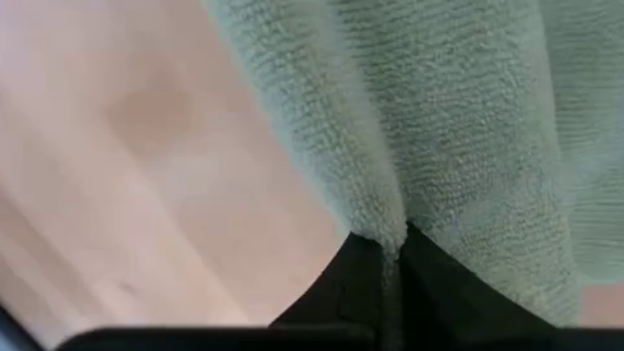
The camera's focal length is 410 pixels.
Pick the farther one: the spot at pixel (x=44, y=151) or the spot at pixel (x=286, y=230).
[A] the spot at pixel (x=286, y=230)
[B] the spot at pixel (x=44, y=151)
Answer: B
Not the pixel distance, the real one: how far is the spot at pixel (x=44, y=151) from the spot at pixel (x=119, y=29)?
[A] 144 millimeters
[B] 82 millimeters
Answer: B
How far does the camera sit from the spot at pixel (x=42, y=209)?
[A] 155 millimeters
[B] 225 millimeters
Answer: B
